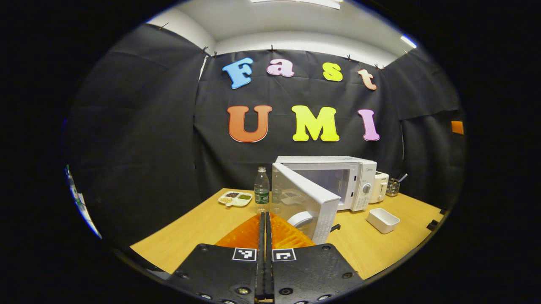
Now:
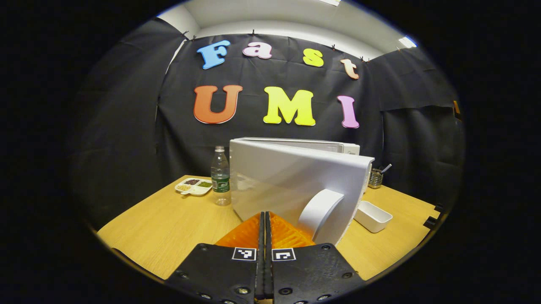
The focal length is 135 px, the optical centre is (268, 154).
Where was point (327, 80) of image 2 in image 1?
[348, 94]
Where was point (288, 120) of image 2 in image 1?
[315, 138]
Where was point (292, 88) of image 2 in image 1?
[317, 106]
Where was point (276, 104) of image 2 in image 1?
[303, 123]
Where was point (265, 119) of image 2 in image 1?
[294, 137]
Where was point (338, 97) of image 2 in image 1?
[358, 111]
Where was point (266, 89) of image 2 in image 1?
[293, 108]
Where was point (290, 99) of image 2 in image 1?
[316, 116]
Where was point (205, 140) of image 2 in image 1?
[241, 157]
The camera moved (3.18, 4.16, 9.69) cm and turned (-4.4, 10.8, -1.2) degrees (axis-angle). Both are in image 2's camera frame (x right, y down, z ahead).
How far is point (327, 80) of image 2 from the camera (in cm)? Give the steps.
In image 1: (348, 94)
Lens distortion: too large to triangulate
Estimated depth ≈ 80.5 cm
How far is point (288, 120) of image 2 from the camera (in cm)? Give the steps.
In image 1: (315, 138)
Lens distortion: small
Without the rotation = (315, 138) rotated by (4.4, -10.8, 1.2) degrees = (289, 129)
Shift in y = 129 - 120 = 9 px, too small to triangulate
Estimated depth ≈ 79.8 cm
